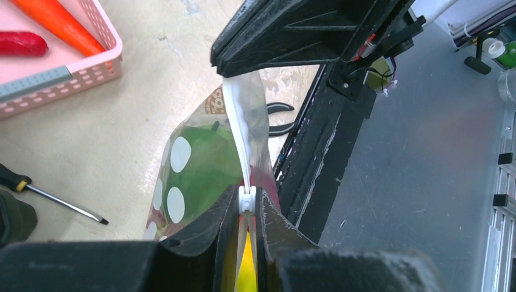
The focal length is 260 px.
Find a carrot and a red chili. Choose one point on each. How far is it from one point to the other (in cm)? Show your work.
Carrot: at (88, 48), depth ≈ 34.7 cm
Red chili: at (22, 44), depth ≈ 31.8 cm
Gap in the image plane ≈ 6.1 cm
Depth gap = 34.7 − 31.8 = 2.9 cm
Total distance = √(gap in the image plane² + depth gap²) = √(6.1² + 2.9²) = 6.8 cm
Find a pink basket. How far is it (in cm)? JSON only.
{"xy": [40, 80], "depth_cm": 27.0}
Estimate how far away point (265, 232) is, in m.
0.082
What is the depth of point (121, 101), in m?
0.373
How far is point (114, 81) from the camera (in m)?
0.374
